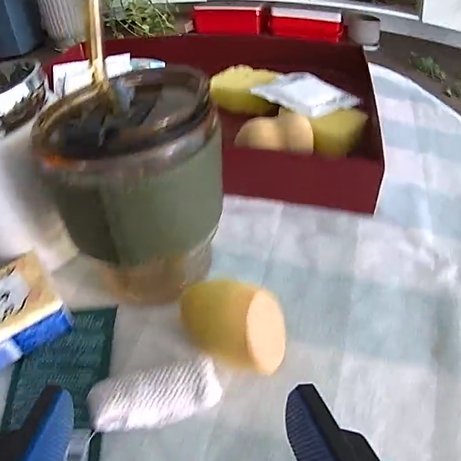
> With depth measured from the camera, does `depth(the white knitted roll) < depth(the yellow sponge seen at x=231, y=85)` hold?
Yes.
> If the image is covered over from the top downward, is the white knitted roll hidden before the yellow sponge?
No.
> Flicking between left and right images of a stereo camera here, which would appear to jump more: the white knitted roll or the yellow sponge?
The white knitted roll.
